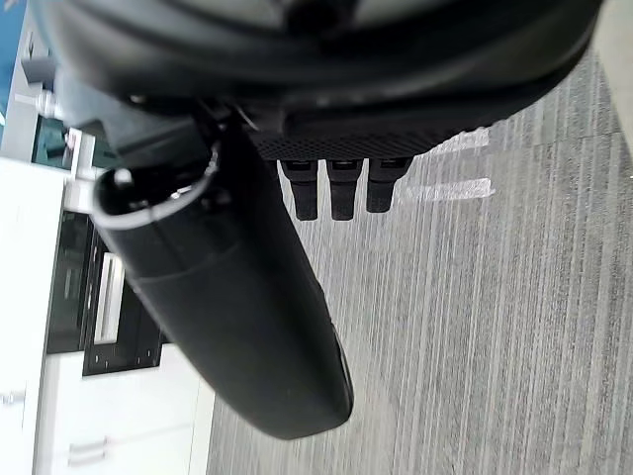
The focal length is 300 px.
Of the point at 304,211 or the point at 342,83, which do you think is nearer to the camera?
the point at 342,83

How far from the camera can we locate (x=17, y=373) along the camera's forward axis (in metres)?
1.087

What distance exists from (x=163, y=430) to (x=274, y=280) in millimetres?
1782

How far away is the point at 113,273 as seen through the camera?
1.004 meters

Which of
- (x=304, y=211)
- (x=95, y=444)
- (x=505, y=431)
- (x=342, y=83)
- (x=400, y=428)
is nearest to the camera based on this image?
(x=342, y=83)

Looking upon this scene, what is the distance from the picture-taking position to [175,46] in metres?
0.040

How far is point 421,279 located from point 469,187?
0.247 meters

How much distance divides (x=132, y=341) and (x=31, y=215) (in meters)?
0.617

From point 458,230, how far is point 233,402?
2.354 feet

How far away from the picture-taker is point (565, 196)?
21.58 inches

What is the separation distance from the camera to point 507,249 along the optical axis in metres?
0.613

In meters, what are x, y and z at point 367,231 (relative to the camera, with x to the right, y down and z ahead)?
(0.142, -0.033, 0.912)

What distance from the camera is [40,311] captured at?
1.106m

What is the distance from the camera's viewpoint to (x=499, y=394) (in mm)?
591

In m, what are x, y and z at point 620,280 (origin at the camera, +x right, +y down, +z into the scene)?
(0.488, 0.063, 0.476)

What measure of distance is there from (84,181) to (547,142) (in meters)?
1.528

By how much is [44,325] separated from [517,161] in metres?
1.612

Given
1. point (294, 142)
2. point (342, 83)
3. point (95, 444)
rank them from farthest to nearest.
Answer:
1. point (95, 444)
2. point (294, 142)
3. point (342, 83)

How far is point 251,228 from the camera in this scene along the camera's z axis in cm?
5.4

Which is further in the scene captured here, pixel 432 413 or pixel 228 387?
pixel 432 413

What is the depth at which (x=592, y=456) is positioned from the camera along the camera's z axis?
0.470m

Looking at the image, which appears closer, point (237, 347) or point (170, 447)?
point (237, 347)

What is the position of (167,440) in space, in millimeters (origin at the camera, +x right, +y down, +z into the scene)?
(-735, 955, 1428)
